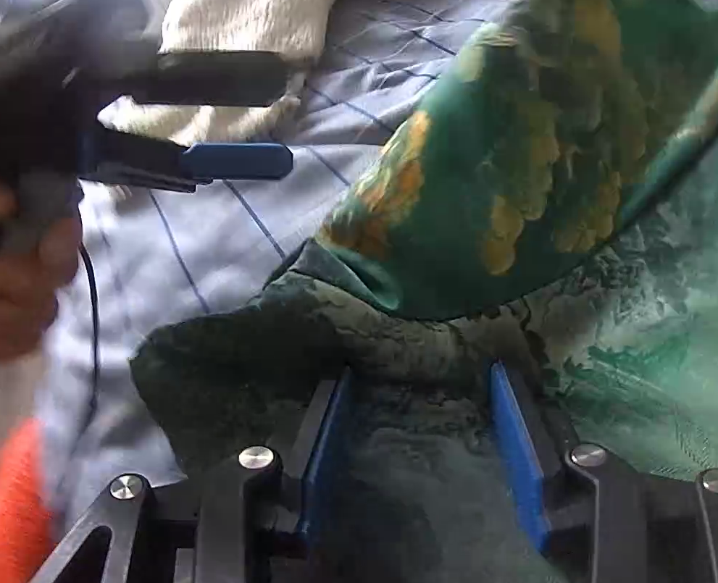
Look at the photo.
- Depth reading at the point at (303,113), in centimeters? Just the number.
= 29.8
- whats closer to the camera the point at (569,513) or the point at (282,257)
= point at (569,513)
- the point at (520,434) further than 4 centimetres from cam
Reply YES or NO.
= YES
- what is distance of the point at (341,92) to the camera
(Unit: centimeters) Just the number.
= 30.0
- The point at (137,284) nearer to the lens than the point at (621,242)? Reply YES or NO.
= NO
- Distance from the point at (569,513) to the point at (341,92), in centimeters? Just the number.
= 30.1
